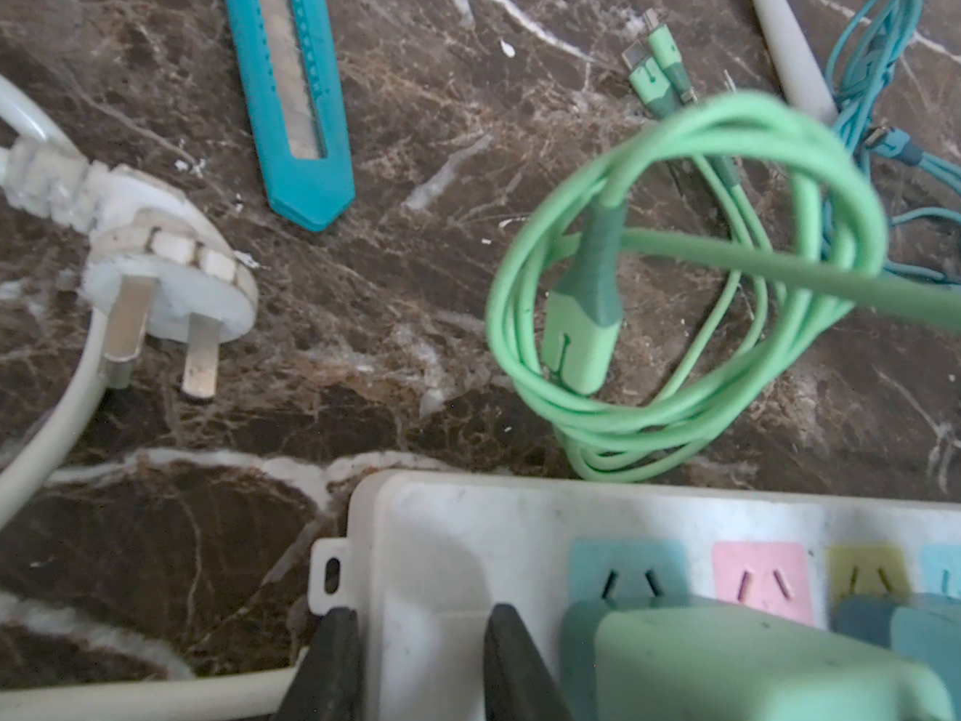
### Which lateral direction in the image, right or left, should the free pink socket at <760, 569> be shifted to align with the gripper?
left

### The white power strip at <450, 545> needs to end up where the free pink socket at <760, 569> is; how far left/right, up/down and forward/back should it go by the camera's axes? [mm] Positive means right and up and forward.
[81, -15, 27]

